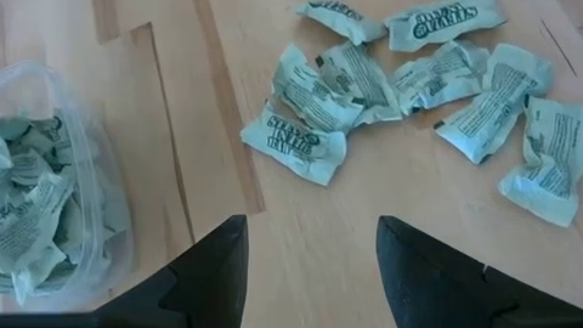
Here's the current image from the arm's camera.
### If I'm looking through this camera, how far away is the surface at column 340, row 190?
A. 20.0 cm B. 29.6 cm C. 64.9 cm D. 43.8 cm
A

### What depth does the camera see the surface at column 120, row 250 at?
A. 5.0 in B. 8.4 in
B

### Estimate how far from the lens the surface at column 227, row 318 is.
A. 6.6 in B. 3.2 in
B

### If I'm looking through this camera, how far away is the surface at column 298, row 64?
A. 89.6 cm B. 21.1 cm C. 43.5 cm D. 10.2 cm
B

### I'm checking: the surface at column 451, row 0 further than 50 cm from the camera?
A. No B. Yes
A

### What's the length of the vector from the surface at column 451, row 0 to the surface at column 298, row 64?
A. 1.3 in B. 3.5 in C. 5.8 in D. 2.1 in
B

